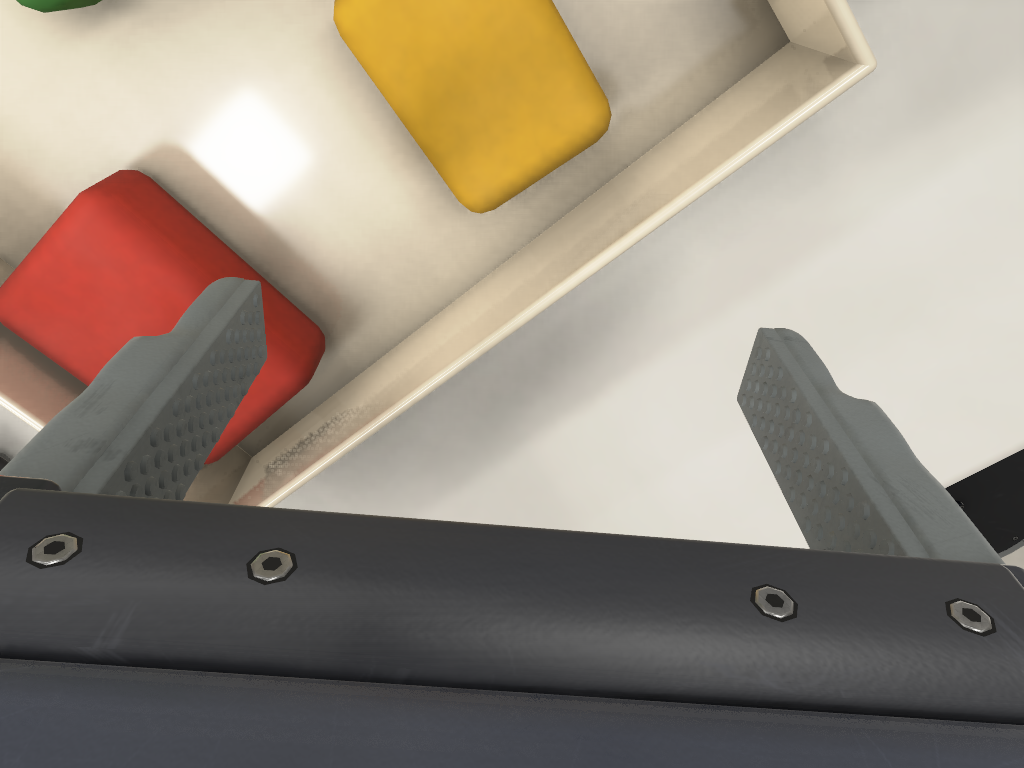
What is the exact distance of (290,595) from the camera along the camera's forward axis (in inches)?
2.63

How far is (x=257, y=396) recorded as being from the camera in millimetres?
233

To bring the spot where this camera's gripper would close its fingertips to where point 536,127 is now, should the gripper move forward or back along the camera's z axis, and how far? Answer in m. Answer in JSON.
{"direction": "forward", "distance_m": 0.025}

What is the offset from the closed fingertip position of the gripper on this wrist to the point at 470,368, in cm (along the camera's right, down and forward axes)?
(-1.5, 0.4, 10.9)

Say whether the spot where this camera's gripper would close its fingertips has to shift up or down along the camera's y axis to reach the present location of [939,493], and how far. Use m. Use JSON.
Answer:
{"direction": "down", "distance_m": 0.027}

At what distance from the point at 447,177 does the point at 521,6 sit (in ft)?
0.154

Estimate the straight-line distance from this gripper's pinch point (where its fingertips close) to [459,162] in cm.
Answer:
6.0

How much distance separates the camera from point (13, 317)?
218 millimetres

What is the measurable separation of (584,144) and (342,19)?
0.069 metres

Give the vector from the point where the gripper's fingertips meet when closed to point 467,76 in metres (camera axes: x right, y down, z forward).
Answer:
(-0.011, -0.069, 0.018)

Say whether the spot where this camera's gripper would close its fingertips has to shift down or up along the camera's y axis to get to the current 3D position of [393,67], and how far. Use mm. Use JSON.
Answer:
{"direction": "up", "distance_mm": 71}

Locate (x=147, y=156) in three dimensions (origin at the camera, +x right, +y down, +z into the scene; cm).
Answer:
(-11.6, -7.2, 22.6)

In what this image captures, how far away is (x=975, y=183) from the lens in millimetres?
235

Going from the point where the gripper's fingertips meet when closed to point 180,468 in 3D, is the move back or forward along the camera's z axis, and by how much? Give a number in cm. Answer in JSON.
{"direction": "back", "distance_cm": 4.4}

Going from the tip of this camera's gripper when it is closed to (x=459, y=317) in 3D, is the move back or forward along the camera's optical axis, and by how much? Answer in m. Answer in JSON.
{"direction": "forward", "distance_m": 0.070}

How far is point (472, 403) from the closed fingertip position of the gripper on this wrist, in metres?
0.119

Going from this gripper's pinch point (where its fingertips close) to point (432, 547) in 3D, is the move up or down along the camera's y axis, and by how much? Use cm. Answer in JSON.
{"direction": "down", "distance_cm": 2.7}

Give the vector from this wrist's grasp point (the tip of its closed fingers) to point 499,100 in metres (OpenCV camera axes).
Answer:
(-0.003, -0.064, 0.021)

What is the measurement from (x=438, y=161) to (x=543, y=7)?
47 mm

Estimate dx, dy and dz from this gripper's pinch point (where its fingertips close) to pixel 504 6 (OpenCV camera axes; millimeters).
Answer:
(-1, -83, 10)
